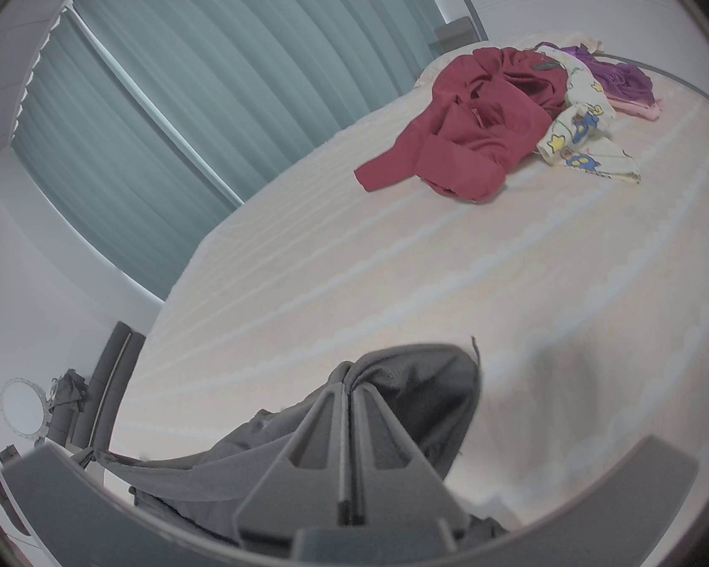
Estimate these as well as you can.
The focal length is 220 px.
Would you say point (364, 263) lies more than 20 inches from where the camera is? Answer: no
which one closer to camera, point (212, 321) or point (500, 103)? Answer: point (500, 103)
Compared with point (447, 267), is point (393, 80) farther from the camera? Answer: yes
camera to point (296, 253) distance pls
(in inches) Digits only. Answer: 14.1
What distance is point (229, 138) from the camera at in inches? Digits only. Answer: 41.6
